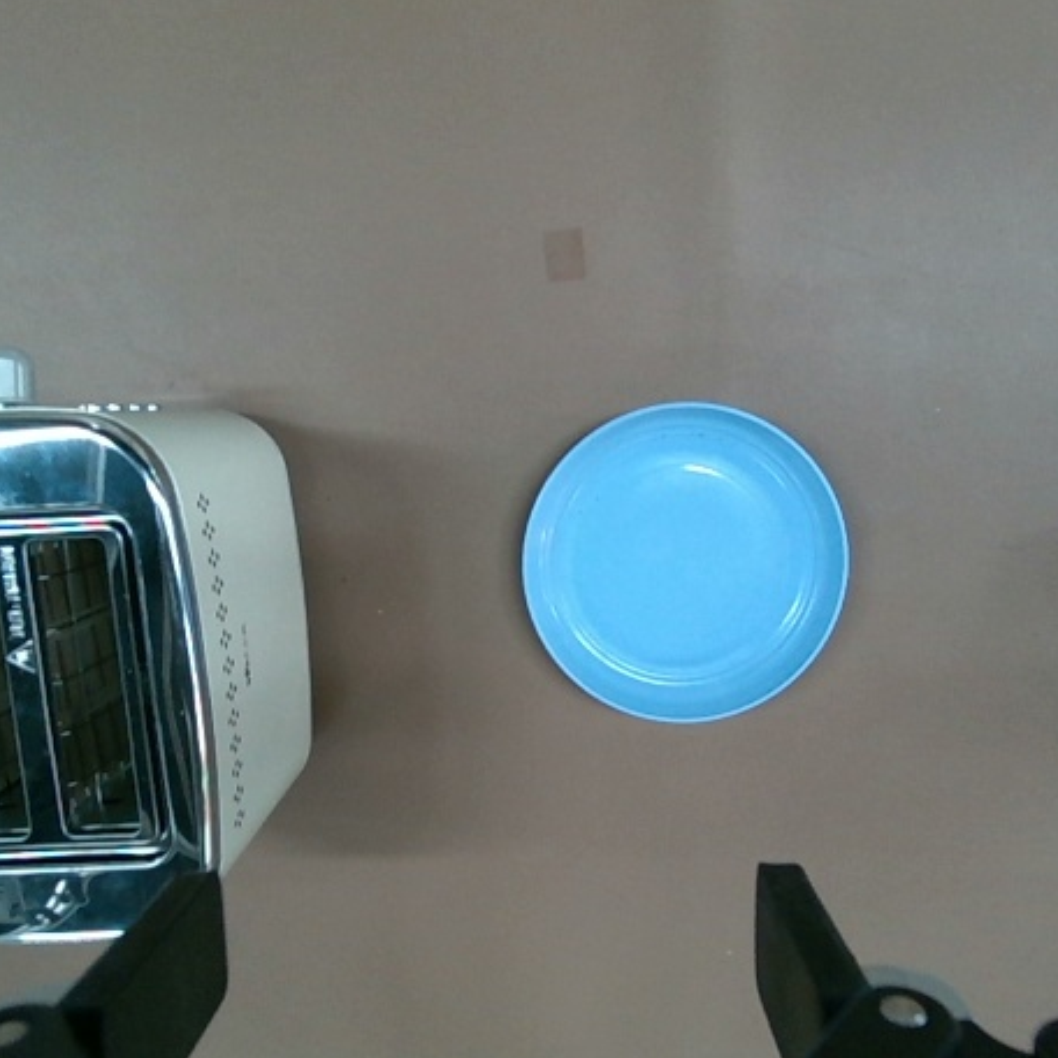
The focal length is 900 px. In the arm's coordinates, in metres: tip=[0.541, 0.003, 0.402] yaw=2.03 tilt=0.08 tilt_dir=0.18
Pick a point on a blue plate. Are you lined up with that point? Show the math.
Blue plate: pixel (687, 544)
Spot straight below the gripper: (551, 542)
Error right in the picture ≈ 0.085 m
Error up in the picture ≈ -0.003 m
Picture right, in the arm's axes = (cos(yaw), sin(yaw)) = (cos(2.03), sin(2.03)) = (-0.443, 0.896)
Picture up, in the arm's axes = (-sin(yaw), cos(yaw)) = (-0.896, -0.443)
Move = error right × picture right + error up × picture up = 0.085 × (-0.443, 0.896) + (-0.003) × (-0.896, -0.443) = (-0.035, 0.077) m
Goal = tip + move = (0.541, 0.003) + (-0.035, 0.077) = (0.506, 0.080) m
Length of the move = √((-0.035)² + 0.077²) = 0.085 m
Lined up (within 0.02 m)? 0.085 ≥ 0.02, so no
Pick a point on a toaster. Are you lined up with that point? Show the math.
Toaster: pixel (73, 578)
Spot straight below the gripper: (551, 542)
Error right in the picture ≈ -0.214 m
Error up in the picture ≈ 0.010 m, ignoring height (the point only appears below the landing spot because of the viewpoint)
Picture right, in the arm's axes = (cos(yaw), sin(yaw)) = (cos(2.03), sin(2.03)) = (-0.443, 0.896)
Picture up, in the arm's axes = (-sin(yaw), cos(yaw)) = (-0.896, -0.443)
Move = error right × picture right + error up × picture up = -0.214 × (-0.443, 0.896) + 0.010 × (-0.896, -0.443) = (0.086, -0.196) m
Goal = tip + move = (0.541, 0.003) + (0.086, -0.196) = (0.627, -0.193) m
Length of the move = √(0.086² + (-0.196)²) = 0.214 m
Lined up (within 0.02 m)? 0.214 ≥ 0.02, so no
